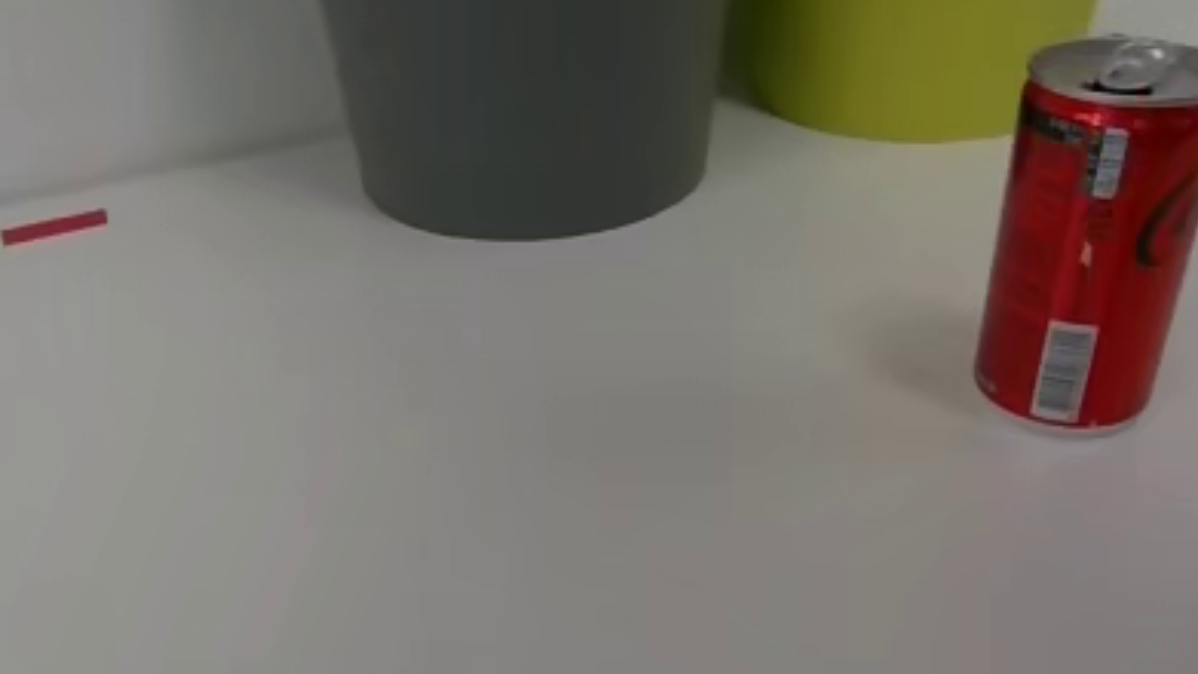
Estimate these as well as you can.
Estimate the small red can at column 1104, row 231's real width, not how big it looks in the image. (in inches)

roughly 2.0 inches

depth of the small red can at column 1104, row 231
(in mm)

roughly 318 millimetres

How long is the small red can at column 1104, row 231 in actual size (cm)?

roughly 11.0 centimetres

